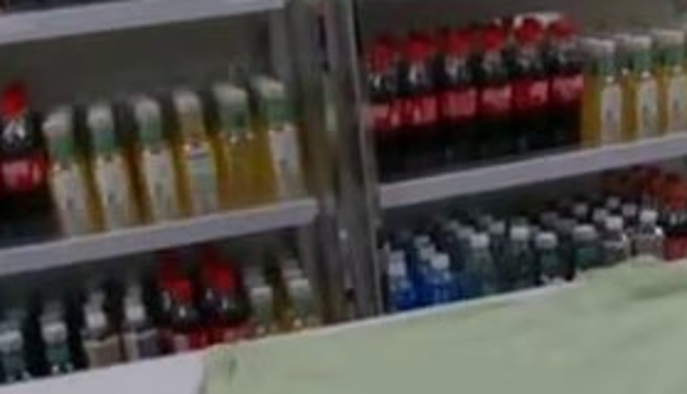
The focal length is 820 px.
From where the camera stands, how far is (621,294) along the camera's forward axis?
61.1cm

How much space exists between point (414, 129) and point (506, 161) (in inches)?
7.06

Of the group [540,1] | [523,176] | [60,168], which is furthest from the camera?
[540,1]

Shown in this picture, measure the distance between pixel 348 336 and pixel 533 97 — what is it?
105.1cm

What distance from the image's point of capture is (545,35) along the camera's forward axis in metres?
1.567

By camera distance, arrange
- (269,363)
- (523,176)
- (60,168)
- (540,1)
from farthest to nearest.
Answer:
(540,1) → (523,176) → (60,168) → (269,363)

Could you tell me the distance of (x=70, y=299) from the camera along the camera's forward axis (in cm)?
152.3

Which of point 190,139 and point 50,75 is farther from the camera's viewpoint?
point 50,75

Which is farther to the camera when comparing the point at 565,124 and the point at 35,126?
the point at 565,124

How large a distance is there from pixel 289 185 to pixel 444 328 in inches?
34.24

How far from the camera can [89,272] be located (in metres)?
1.594

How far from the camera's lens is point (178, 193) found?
1387mm

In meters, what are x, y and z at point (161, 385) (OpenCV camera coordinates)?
(-0.123, 0.127, 0.534)

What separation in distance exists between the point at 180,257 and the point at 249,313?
0.212m

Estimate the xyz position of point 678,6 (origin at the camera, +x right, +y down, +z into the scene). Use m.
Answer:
(0.774, -0.436, 1.969)

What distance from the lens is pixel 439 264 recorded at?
1.518m

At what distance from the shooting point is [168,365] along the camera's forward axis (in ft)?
1.855

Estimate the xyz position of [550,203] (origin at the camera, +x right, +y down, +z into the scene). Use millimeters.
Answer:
(448, 17, 1797)

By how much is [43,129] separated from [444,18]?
87.4 cm

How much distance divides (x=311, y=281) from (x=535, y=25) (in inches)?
25.65

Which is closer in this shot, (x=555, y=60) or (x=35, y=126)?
(x=35, y=126)

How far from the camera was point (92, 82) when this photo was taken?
5.303 feet

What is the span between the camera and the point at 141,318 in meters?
1.383
